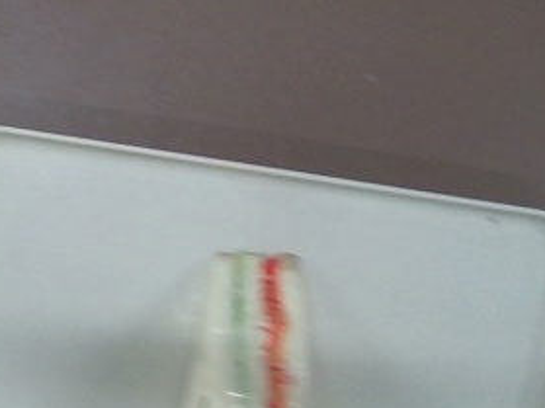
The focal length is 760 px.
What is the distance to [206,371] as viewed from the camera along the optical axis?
396 millimetres

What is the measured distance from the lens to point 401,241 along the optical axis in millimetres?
463

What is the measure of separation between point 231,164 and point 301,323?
101mm

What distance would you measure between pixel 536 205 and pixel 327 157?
0.425ft

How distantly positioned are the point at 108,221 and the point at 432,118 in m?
0.197

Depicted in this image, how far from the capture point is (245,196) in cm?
44.3

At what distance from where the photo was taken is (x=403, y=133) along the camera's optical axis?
463mm

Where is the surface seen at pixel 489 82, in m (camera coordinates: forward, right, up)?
(0.474, 0.122, 0.068)

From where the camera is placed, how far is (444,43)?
468mm

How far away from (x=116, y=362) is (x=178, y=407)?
0.046 meters

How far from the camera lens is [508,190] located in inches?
18.78

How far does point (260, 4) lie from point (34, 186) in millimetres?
164

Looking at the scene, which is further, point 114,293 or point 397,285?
point 397,285

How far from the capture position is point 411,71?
1.521 ft

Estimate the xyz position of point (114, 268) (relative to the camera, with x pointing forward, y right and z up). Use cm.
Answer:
(42.7, -9.1, -3.7)

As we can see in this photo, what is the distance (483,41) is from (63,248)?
269 millimetres

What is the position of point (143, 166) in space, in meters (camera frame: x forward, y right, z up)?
(0.430, -0.074, 0.021)

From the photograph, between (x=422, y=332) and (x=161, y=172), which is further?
(x=422, y=332)

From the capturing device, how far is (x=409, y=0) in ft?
1.519

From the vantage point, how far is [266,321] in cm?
40.4
